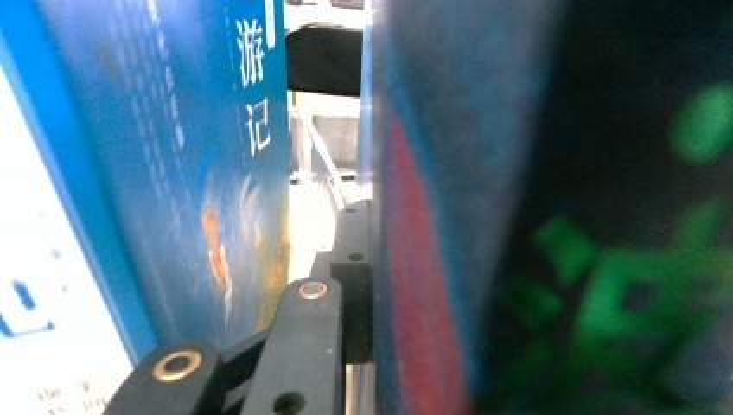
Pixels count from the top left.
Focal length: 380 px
**Tell me the distance from the camera to the spot at <337, 75>. (in millimeters) No need to be exact.**
About 887 millimeters.

**Tell me the distance from the camera to the spot at <261, 125>. (in millimeters) No need to be exact.**
About 177 millimeters.

**Tell me the distance from the camera to the spot at <249, 153>. (in millimeters) No need to be exact.**
About 160 millimeters.

**Tell me the distance from the camera to the spot at <275, 68>. (in millimeters) No need to be exact.**
About 188 millimeters.

**Tell me the distance from the camera to the spot at <350, 42>. (in millimeters) No need to be exact.**
About 825 millimeters.

